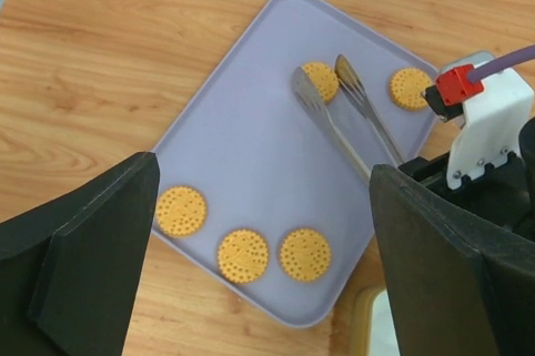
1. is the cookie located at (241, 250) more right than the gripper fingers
no
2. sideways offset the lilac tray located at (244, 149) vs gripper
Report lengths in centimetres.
2.3 cm left
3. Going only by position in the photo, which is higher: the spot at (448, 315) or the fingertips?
the fingertips
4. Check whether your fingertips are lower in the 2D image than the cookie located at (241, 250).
no
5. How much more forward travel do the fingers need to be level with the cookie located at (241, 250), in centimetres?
10.2 cm
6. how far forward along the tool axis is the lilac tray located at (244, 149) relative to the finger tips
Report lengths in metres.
0.198 m
